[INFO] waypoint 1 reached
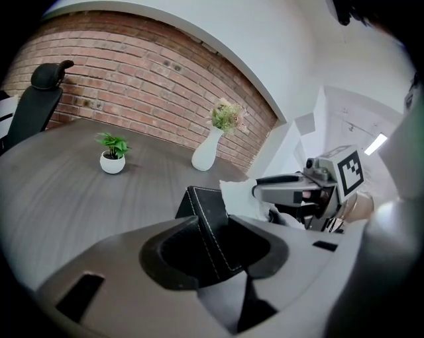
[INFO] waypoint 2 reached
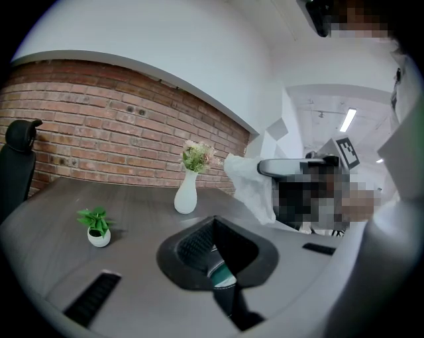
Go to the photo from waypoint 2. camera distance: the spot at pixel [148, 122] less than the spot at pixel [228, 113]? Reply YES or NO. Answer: YES
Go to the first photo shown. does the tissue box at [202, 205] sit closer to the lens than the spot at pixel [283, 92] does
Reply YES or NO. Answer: YES
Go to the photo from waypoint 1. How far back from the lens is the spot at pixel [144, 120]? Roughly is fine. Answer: In camera coordinates, the spot at pixel [144, 120] has a depth of 19 inches.
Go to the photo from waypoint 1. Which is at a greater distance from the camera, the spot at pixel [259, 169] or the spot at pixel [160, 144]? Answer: Comparing how far the spot at pixel [259, 169] and the spot at pixel [160, 144] are from the camera, the farther is the spot at pixel [259, 169].
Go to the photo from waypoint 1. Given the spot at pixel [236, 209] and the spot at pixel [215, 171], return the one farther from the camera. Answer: Between the spot at pixel [236, 209] and the spot at pixel [215, 171], the greater distance from the camera belongs to the spot at pixel [215, 171].
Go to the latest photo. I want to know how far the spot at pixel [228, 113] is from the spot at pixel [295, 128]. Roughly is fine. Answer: The distance from the spot at pixel [228, 113] to the spot at pixel [295, 128] is 105 inches.
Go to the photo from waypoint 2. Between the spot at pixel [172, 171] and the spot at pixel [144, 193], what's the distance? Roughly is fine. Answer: Going straight from the spot at pixel [172, 171] to the spot at pixel [144, 193] covers 9 inches.
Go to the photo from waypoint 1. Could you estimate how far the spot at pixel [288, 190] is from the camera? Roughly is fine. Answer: Along the camera's viewing axis, the spot at pixel [288, 190] is 5 inches out.
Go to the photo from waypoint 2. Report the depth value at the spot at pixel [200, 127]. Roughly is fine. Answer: The estimated depth of the spot at pixel [200, 127] from the camera is 29 inches.
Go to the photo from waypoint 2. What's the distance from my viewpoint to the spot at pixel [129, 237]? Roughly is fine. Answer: The spot at pixel [129, 237] is at a depth of 8 inches.
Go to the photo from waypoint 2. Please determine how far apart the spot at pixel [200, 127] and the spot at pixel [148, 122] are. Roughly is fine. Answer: The distance of the spot at pixel [200, 127] from the spot at pixel [148, 122] is about 14 inches.
